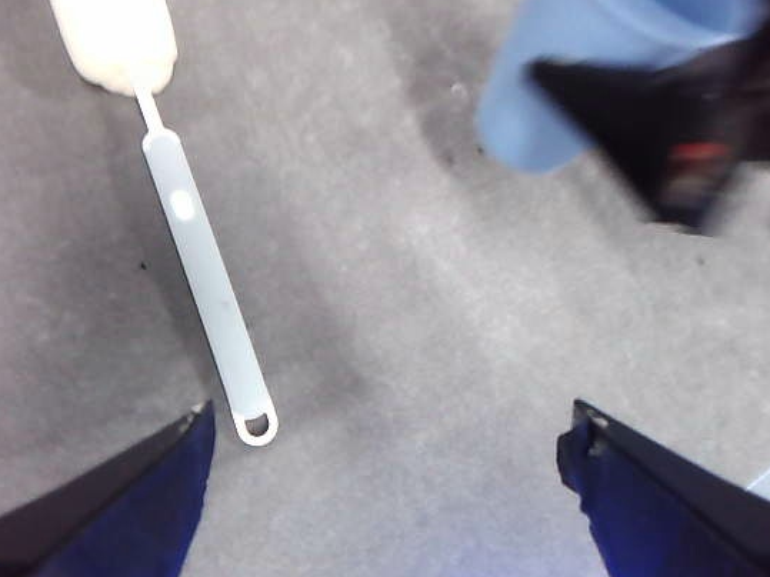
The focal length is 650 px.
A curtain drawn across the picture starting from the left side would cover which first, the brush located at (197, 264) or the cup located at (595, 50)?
The brush

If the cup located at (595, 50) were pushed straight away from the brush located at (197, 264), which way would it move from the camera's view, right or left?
Right

